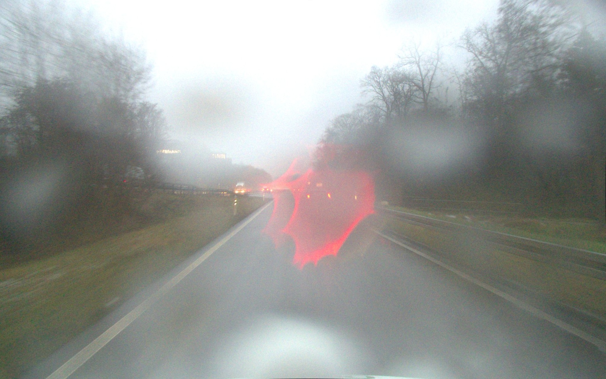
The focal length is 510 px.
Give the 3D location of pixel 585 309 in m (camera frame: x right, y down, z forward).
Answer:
(3.59, 1.52, 6.60)

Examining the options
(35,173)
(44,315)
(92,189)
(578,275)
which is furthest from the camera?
(92,189)

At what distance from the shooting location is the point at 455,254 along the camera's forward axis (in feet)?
37.4

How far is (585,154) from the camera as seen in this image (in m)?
23.6

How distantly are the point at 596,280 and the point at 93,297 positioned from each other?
283 inches

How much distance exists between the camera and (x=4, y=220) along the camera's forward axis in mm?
13169

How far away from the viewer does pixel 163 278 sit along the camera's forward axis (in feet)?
28.7

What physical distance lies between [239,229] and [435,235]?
7732 millimetres

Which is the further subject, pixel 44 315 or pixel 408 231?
pixel 408 231

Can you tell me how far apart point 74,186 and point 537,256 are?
14093mm

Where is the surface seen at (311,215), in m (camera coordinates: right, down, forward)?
(0.22, 1.48, 27.40)

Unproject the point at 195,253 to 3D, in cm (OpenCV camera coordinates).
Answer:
(-267, 151, 1206)

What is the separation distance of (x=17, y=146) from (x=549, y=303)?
1495 cm

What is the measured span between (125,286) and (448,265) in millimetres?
6250

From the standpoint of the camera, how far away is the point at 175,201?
32.9 m

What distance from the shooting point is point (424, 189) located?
39.4 metres

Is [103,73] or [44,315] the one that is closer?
[44,315]

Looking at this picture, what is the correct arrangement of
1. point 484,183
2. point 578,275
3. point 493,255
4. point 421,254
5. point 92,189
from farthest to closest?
point 484,183 → point 92,189 → point 421,254 → point 493,255 → point 578,275

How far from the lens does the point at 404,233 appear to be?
17.1 meters

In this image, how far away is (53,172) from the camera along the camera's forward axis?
15.7m

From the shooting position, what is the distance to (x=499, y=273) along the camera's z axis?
9.03m

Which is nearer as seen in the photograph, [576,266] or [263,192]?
[576,266]

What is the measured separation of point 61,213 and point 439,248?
11.9m
